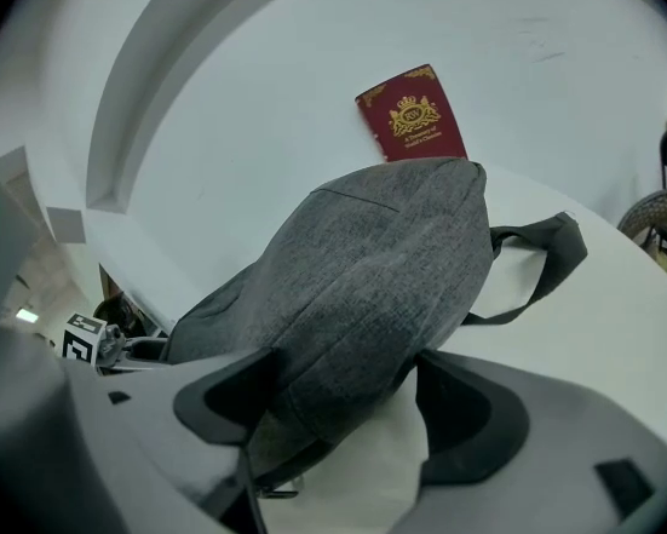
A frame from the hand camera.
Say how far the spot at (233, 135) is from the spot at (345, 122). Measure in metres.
roughly 0.297 m
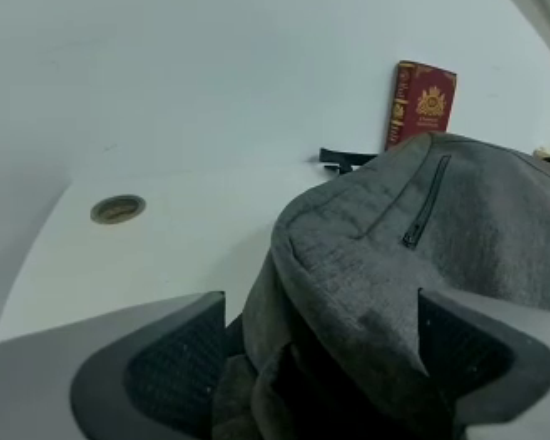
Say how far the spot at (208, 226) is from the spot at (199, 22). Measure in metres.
roughly 0.282 m
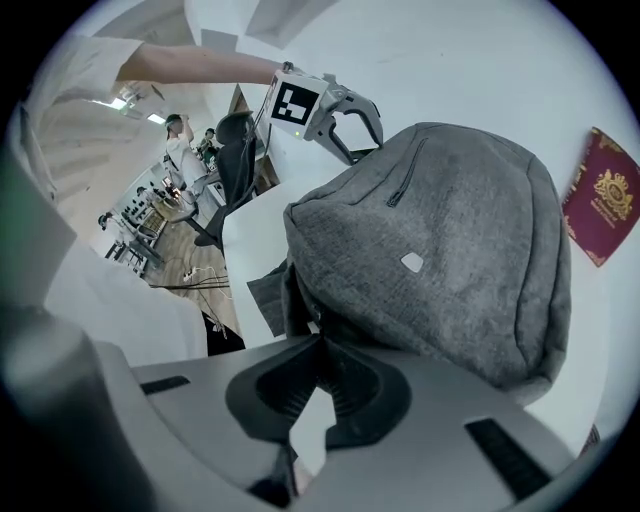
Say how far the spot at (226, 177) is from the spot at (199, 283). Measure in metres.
roughly 1.332 m
